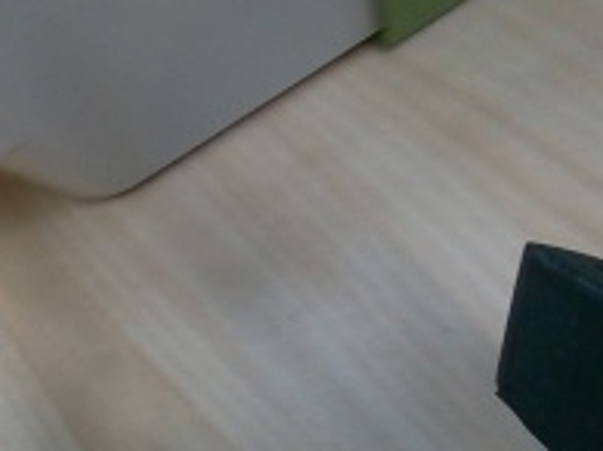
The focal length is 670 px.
The surface at (187, 50) has a depth from the camera of 14.0 cm.
The box at (134, 50) has a depth from the camera of 12.7 cm.
Of the surface at (137, 424) and the surface at (449, 20), the more remote from the camera is the surface at (449, 20).
The surface at (66, 325) has a depth from the camera of 14.2 cm.
The range from the camera to the surface at (17, 251) is 15.0 cm.
Out of the surface at (261, 38) and the surface at (75, 421), closest to the camera is the surface at (75, 421).
